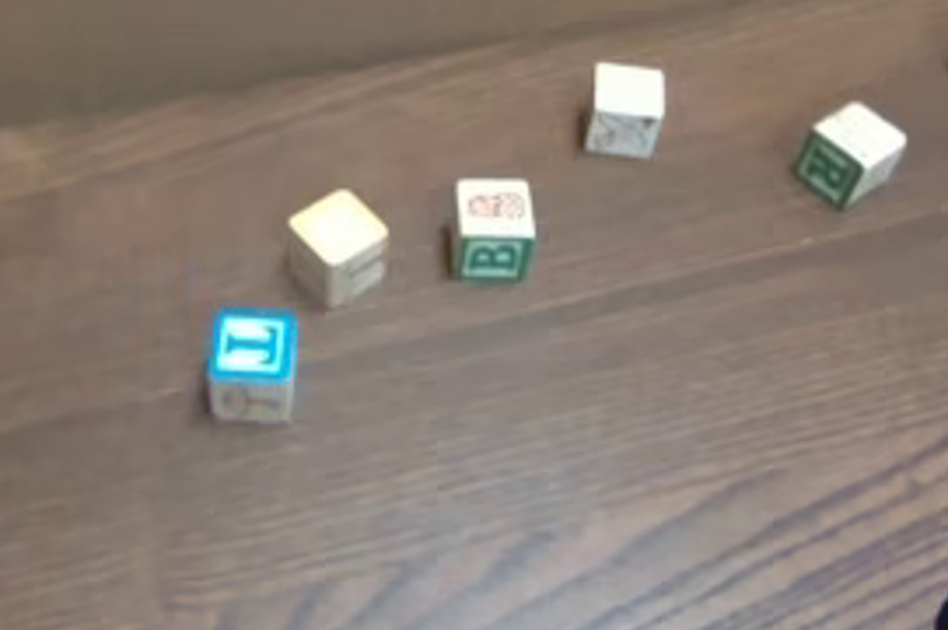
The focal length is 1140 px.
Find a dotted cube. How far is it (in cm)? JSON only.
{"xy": [250, 341], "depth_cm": 42.2}
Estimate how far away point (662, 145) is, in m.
0.535
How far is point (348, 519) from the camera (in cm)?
40.8
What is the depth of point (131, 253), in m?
0.489
